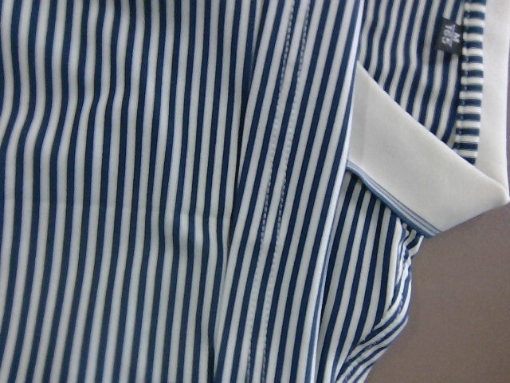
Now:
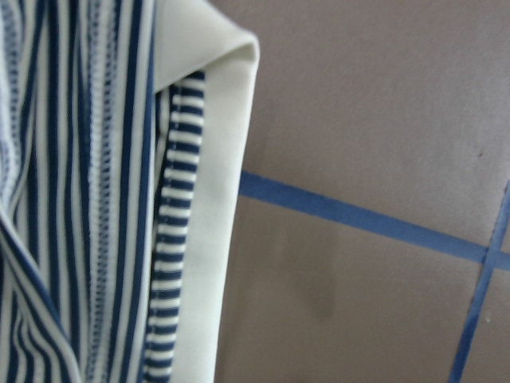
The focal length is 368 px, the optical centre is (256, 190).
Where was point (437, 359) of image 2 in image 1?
out of view
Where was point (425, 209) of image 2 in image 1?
out of view
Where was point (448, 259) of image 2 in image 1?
out of view
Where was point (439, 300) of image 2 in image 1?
out of view
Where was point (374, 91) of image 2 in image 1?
out of view
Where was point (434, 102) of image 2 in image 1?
out of view
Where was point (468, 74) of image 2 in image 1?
out of view
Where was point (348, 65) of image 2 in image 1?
out of view
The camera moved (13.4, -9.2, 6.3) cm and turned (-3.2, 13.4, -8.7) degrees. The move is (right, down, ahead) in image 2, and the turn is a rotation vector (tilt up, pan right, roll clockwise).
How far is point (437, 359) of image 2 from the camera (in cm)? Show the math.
Same point in image 1: out of view, so can't triangulate
Estimated depth ≈ 21.0 cm
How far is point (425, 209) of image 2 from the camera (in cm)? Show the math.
Same point in image 1: out of view, so can't triangulate
Estimated depth ≈ 19.4 cm
